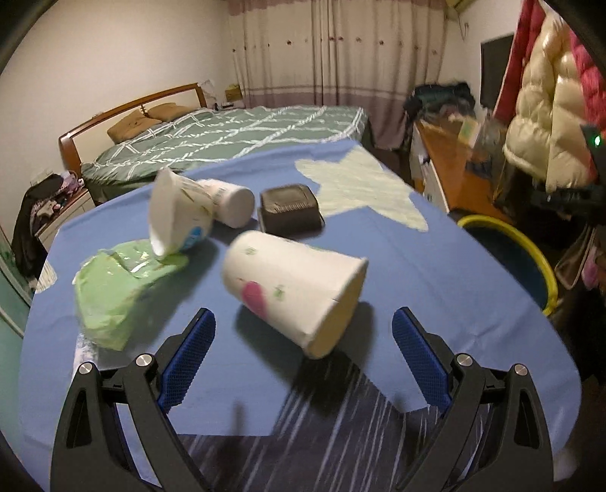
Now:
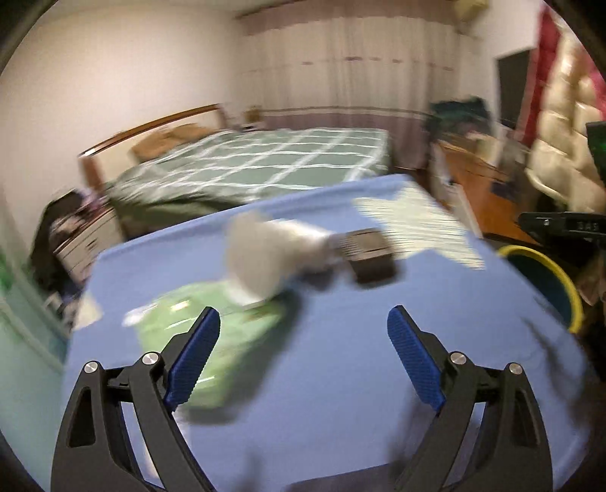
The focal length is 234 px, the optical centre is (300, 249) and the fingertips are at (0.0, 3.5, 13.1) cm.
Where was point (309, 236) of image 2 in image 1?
[225, 190]
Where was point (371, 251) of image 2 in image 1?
[289, 204]
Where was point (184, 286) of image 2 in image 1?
[120, 244]
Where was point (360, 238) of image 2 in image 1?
[282, 192]
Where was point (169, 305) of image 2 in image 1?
[102, 259]
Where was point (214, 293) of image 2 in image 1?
[141, 247]
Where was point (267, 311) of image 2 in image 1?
[173, 260]
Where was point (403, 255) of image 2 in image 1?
[332, 211]
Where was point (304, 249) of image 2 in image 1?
[220, 203]
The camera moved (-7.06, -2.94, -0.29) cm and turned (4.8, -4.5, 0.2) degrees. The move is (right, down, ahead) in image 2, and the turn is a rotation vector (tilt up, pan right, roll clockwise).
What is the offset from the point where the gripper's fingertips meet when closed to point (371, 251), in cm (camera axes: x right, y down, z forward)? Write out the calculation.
Same point in image 1: (289, 204)
Lens distortion: small
Without the rotation = (289, 204) rotated by (-4.8, 4.5, -0.2) degrees = (307, 224)
Shift in x = 307 - 371 = -64 px
Pixels from centre = 307 - 300 = 7 px
Depth = (focal length × move right - pixels from centre × move ahead) / shift = (234 × (-7.06) - 7 × (-0.29)) / (-64) = (-1652.04 - (-2.03)) / (-64) = -1650.01 / (-64) = 25.8 cm
Right of the camera ≈ 8.0 cm
Down from the camera ≈ 0.2 cm
From the fingertips = (right, down, depth) - fingertips = (8.0, 0.2, 25.8) - (0.0, 3.5, 13.1) = (8.0, -3.3, 12.7) cm
Between the fingers? no
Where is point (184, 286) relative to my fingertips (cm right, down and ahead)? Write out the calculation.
Same point in image 1: (120, 244)
Lens distortion: too large to triangulate
Estimated depth ≈ 25.0 cm
Right of the camera ≈ -13.8 cm
Down from the camera ≈ 4.3 cm
From the fingertips = (right, down, depth) - fingertips = (-13.8, 4.3, 25.0) - (0.0, 3.5, 13.1) = (-13.8, 0.8, 11.9) cm
Between the fingers? no
